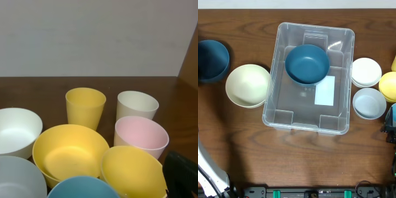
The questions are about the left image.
To reach the cups at [85, 107], the hand has to go right.
Ignoring sideways offset, the cups at [85, 107] are ahead of the fingertips along the gripper's axis by 0.205 meters.
